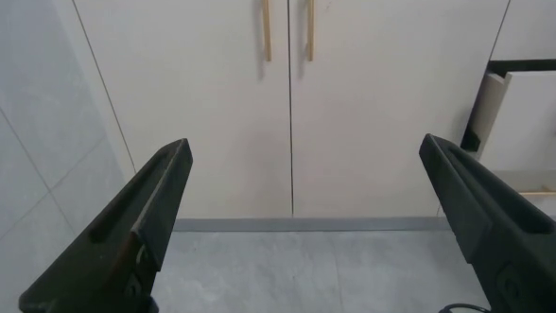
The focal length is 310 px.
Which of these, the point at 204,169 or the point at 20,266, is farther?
the point at 204,169

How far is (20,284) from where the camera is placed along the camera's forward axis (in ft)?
1.580

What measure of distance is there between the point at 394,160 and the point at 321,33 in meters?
0.370

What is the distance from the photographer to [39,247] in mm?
518

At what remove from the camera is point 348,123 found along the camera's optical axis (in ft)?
2.352

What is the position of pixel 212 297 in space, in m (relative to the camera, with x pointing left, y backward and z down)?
(0.182, -0.841, 0.388)

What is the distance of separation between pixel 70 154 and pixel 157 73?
0.234m

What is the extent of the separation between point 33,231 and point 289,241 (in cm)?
64.5

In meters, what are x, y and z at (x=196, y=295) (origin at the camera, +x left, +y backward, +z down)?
(0.227, -0.847, 0.386)

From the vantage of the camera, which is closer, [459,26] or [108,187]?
[459,26]

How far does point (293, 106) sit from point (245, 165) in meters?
0.202

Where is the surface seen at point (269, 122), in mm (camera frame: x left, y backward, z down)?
(19, -717, -79)

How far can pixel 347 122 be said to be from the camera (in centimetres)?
71.5

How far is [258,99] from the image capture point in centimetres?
68.4

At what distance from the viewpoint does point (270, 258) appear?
92.4 centimetres

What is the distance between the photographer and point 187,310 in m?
0.814

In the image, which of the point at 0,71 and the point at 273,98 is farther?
the point at 273,98

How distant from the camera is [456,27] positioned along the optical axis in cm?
59.1

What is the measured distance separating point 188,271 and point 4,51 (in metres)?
0.675

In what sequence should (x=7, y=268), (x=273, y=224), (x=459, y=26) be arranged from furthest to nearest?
(x=273, y=224) → (x=459, y=26) → (x=7, y=268)

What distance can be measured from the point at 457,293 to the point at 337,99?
2.074 feet

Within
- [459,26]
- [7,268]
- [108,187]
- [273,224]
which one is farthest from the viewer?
[273,224]

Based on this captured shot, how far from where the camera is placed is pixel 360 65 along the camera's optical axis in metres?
0.637
